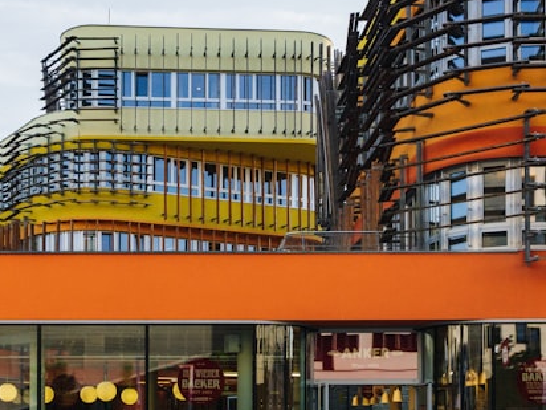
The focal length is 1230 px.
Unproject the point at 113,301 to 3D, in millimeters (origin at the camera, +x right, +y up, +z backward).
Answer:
(-2657, -1610, -20412)

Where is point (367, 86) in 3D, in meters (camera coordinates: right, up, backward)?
(1.89, 2.36, -24.71)

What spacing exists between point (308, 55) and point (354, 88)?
1509 cm

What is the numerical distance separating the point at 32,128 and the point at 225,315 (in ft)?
71.7

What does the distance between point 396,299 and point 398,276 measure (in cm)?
37

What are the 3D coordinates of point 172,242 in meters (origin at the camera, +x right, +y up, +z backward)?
(-3.31, -1.23, -40.68)

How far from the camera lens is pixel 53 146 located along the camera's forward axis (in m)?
40.0

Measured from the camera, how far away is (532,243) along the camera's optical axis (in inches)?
813

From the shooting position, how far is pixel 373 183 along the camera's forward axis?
2459 centimetres

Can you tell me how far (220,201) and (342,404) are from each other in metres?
21.6

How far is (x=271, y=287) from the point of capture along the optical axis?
2049cm

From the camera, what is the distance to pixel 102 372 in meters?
20.4

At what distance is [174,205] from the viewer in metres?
41.0

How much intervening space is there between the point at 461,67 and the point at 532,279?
387 cm

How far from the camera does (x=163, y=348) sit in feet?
67.4

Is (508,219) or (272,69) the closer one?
(508,219)

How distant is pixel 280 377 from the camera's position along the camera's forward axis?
67.5 ft

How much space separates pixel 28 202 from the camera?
4023cm

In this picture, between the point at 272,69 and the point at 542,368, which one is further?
the point at 272,69

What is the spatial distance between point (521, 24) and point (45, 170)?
73.3 ft

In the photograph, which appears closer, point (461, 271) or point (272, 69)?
point (461, 271)
